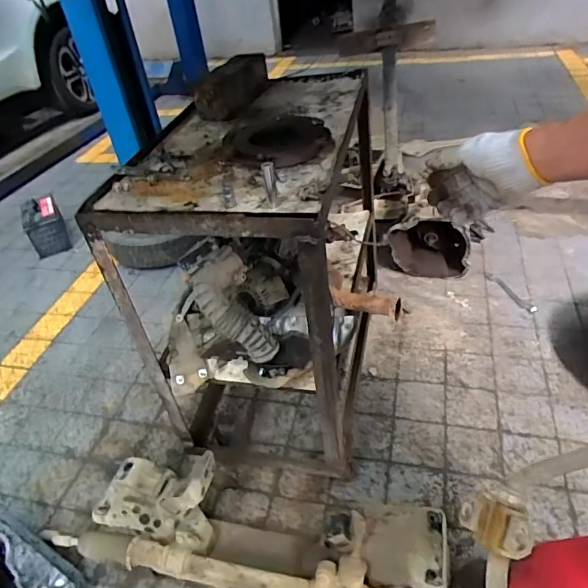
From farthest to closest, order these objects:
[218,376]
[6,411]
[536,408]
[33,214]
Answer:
1. [33,214]
2. [6,411]
3. [536,408]
4. [218,376]

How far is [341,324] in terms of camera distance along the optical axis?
116.2 centimetres

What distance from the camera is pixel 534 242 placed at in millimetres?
2006

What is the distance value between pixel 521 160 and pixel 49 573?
1392mm

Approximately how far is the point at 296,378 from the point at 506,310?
1065 mm

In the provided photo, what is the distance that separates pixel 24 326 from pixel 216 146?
57.07 inches

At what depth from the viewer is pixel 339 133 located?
3.582ft

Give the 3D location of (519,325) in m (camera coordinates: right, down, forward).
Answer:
(0.821, 0.115, 1.722)

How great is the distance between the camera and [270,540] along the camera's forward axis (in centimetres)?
120.0

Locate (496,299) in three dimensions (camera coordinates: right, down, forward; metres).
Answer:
(0.783, 0.020, 1.832)

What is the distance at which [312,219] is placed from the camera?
0.779 m

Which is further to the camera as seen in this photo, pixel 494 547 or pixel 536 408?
pixel 536 408

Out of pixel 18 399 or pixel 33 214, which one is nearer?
pixel 18 399

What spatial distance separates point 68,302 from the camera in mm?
2131

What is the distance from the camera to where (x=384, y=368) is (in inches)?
64.84

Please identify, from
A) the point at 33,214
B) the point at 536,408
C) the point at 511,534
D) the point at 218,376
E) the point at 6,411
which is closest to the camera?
the point at 511,534

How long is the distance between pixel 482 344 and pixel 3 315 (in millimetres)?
1976

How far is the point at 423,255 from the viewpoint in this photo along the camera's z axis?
6.479 ft

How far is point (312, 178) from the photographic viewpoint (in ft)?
3.044

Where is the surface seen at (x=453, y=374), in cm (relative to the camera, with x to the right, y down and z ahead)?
(53.6, 27.0, 158.6)

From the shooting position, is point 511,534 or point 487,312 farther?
point 487,312

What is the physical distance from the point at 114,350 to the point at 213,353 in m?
0.928

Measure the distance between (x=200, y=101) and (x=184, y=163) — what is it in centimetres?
28.3
